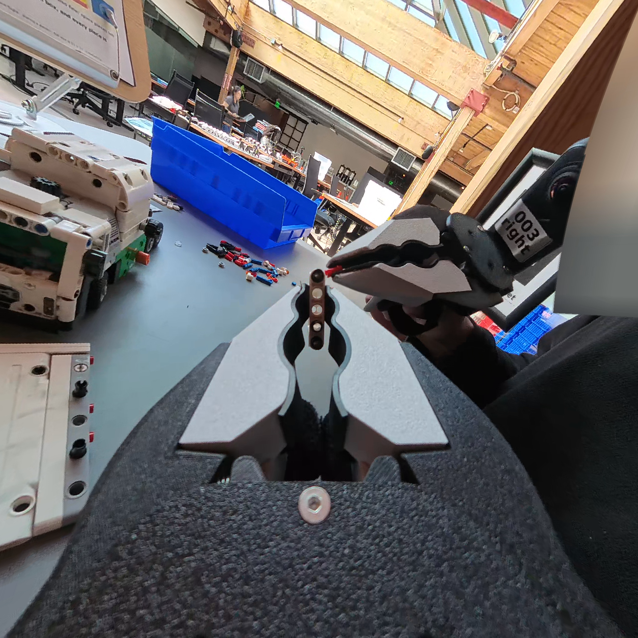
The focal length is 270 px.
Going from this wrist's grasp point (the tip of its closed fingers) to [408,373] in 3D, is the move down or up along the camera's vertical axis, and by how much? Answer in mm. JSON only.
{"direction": "down", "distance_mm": 32}

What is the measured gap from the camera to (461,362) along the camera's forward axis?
27.2 cm

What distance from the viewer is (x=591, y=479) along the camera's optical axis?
166 mm

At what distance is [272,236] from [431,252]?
0.353 m

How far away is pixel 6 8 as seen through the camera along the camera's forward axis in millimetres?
305

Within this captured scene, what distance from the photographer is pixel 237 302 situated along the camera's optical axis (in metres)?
0.315

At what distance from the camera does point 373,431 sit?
6.7 cm

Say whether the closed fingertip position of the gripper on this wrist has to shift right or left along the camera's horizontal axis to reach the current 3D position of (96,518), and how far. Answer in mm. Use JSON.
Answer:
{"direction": "left", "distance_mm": 42}

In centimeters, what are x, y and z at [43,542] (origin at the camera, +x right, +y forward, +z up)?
(-10.8, 10.5, -8.8)

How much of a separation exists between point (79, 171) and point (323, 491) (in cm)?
24.2

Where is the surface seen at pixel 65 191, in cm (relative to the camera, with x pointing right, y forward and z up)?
(-16.9, 17.8, 8.5)

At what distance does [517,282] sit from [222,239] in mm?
589

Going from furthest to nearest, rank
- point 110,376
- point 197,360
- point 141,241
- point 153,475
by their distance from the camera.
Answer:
point 141,241 > point 197,360 > point 110,376 > point 153,475

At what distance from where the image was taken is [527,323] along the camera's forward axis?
2.668 metres

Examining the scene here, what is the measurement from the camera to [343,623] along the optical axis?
0.123ft

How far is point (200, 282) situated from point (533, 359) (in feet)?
1.338

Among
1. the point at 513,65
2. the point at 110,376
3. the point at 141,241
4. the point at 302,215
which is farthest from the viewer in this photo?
the point at 513,65

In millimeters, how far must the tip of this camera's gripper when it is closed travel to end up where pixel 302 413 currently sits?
115

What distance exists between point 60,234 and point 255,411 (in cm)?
16.2

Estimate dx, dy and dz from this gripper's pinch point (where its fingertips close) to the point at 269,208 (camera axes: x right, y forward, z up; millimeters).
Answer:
(-87, 315, 178)

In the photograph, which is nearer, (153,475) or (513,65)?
(153,475)

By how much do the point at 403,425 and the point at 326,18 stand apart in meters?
6.408

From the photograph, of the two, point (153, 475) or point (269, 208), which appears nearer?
point (153, 475)

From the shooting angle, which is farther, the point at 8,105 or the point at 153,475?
the point at 8,105

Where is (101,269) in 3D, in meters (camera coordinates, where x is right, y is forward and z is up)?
(-0.131, 0.161, 0.029)

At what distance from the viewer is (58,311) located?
162mm

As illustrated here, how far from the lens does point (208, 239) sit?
423mm
